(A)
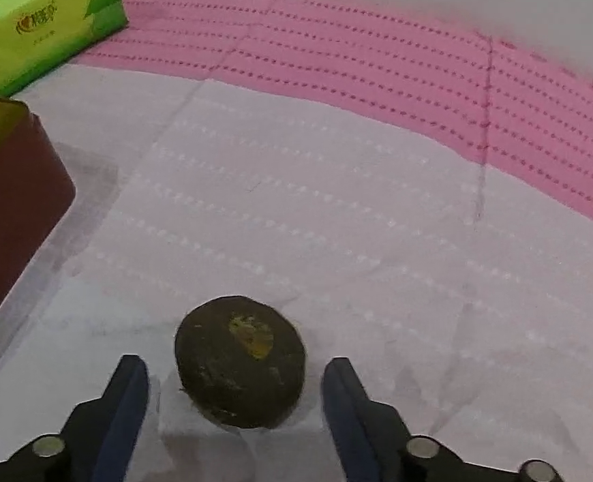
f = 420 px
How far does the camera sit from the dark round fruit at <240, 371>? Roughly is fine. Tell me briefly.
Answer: Somewhere near 11 cm.
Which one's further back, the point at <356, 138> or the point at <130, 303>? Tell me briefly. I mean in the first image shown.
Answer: The point at <356, 138> is the more distant one.
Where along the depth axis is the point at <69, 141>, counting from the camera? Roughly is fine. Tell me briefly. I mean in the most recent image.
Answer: Estimated at 20 cm.
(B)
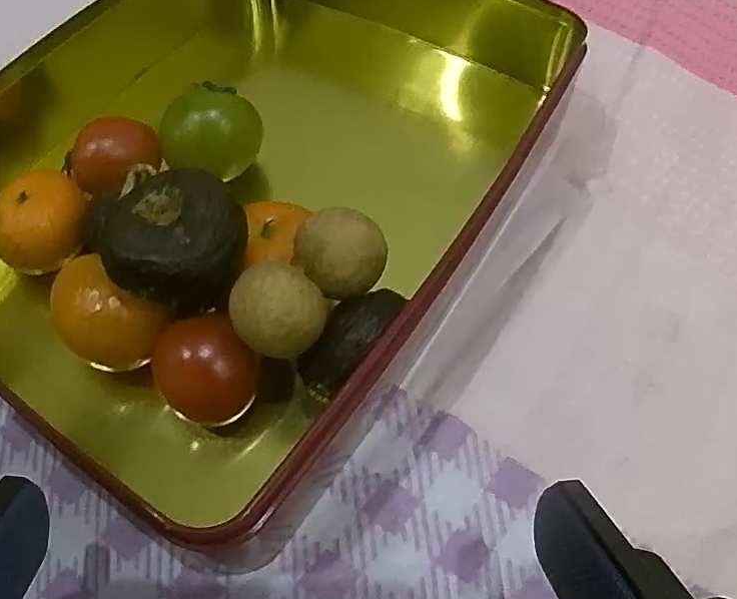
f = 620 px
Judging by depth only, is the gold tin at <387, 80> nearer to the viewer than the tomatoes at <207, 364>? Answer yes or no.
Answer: No.
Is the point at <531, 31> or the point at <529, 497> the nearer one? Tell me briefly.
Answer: Going with the point at <529, 497>.
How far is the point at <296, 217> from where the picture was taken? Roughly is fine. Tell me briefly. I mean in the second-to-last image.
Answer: Roughly 17 cm.
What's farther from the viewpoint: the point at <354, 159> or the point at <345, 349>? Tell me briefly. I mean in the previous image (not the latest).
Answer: The farther one is the point at <354, 159>.
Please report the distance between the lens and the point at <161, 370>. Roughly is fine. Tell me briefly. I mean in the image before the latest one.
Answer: Looks like 13 cm.
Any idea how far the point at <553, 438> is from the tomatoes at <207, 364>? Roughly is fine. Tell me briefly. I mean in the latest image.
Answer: Just about 11 cm.
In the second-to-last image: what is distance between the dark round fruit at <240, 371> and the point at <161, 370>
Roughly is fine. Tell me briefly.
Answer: It's about 4 cm.
